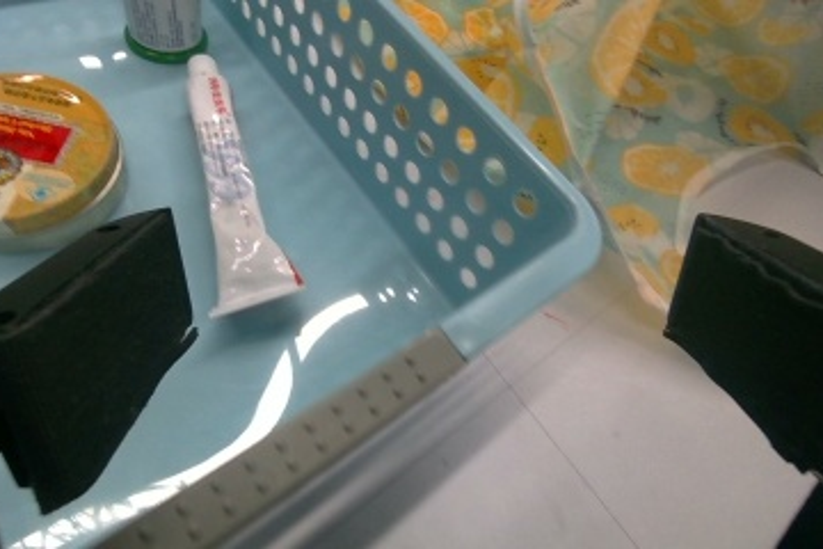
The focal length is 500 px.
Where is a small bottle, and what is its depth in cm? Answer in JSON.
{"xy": [165, 33], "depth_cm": 23.3}
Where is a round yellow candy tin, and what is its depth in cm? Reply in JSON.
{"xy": [17, 152], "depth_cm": 17.6}
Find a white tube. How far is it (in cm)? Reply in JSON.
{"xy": [259, 277], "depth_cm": 18.3}
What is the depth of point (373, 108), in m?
0.198
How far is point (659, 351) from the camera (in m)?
0.226
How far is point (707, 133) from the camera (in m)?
0.313
